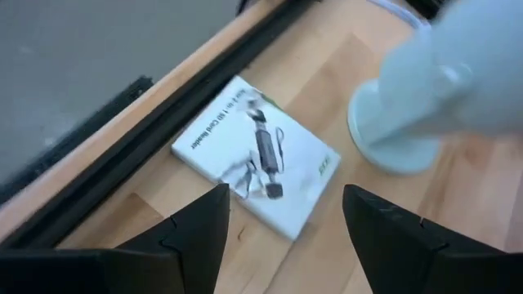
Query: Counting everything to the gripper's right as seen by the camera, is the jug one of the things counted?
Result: yes
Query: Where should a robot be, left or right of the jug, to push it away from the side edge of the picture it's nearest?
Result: right
